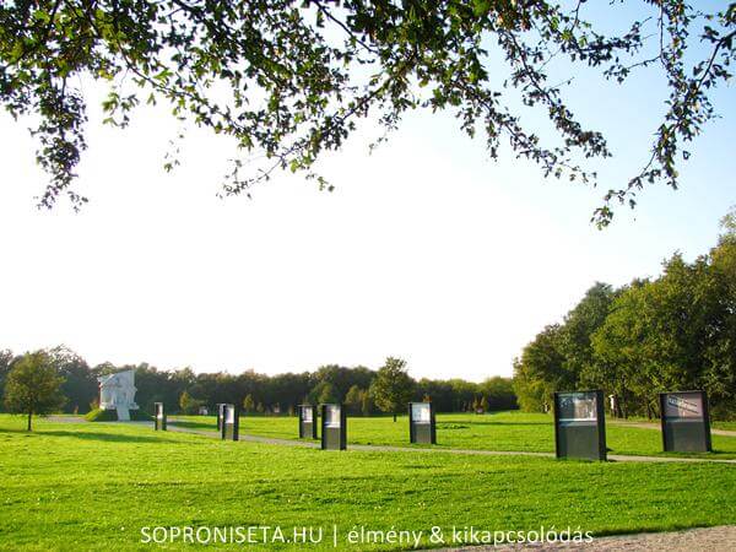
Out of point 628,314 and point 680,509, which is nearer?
point 680,509

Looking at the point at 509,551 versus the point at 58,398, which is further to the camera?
the point at 58,398

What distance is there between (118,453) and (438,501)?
1306 centimetres

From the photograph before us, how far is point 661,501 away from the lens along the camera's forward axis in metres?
9.54

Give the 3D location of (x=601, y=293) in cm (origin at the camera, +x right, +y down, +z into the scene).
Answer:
(2478, 189, 7150)

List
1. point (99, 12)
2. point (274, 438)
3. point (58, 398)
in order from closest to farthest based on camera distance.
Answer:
point (99, 12)
point (274, 438)
point (58, 398)

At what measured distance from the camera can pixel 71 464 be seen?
638 inches

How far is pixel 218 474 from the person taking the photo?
13547 mm

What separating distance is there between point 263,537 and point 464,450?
1325 cm

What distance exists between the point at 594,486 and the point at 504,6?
25.7 ft

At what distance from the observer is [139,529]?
26.0 feet

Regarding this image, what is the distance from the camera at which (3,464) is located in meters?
16.2

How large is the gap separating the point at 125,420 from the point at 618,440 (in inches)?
1694

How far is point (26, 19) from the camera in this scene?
22.1 ft

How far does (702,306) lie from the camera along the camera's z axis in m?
39.9

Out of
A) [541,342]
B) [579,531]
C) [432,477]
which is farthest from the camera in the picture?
[541,342]

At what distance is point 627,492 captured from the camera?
10328mm

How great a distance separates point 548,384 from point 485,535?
57.8 meters

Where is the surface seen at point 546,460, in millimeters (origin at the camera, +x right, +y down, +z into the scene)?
(4211, 4356, 15906)

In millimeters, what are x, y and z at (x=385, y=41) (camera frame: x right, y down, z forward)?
(149, -1968, 5648)

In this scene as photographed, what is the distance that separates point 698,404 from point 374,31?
15890mm

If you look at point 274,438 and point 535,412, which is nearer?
point 274,438

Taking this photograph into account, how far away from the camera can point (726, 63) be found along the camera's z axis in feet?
19.7
